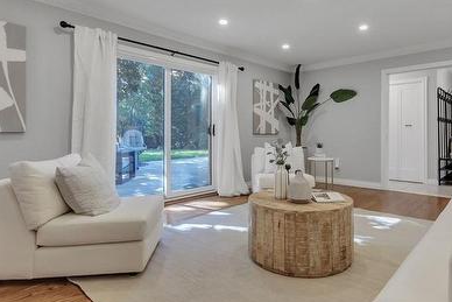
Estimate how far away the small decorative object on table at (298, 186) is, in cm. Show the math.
Edge pixels: (299, 170), (299, 203)
Real size ≈ 24.5 cm
Apparent size = 203 − 170 = 33 px
Focal length ≈ 280 px
Distance = focal length × real size ÷ apparent size = 280 × 24.5 ÷ 33 = 207.9 cm
